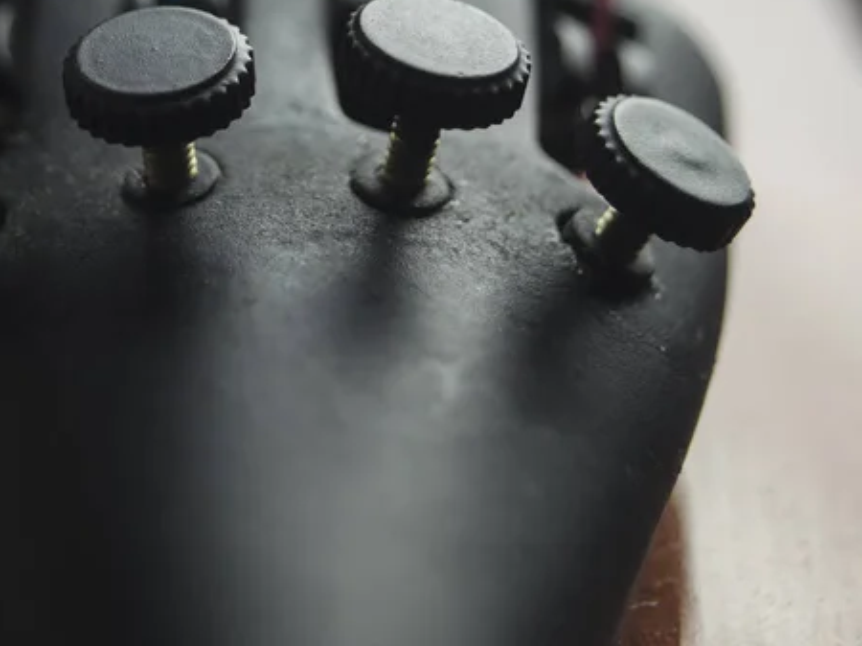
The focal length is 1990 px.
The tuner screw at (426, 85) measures 0.009 meters across.
